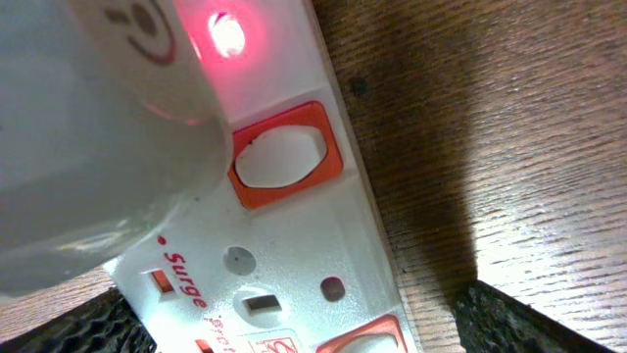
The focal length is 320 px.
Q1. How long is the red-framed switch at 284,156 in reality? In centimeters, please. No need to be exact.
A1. Around 2 centimeters, longest side.

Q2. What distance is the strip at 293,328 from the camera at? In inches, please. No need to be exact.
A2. Depth: 3 inches.

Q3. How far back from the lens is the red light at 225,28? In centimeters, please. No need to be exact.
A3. About 5 centimeters.

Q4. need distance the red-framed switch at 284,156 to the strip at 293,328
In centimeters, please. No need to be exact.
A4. roughly 4 centimeters

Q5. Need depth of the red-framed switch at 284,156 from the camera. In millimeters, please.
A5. It's roughly 60 millimeters from the lens.

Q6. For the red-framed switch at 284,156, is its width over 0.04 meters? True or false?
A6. false

